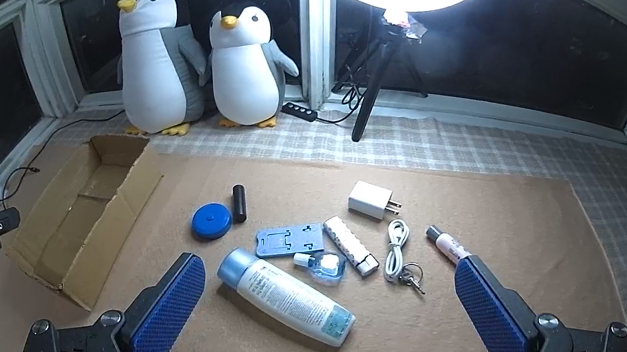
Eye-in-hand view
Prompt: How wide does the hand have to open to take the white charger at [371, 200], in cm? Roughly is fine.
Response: 4 centimetres

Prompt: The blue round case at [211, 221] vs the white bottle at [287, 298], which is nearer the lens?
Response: the white bottle

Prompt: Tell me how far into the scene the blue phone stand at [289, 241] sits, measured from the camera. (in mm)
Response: 330 millimetres

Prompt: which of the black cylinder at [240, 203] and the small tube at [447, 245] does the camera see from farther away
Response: the black cylinder

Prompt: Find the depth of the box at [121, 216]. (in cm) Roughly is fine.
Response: 31 centimetres

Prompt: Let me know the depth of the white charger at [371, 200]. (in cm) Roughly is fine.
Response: 36 centimetres

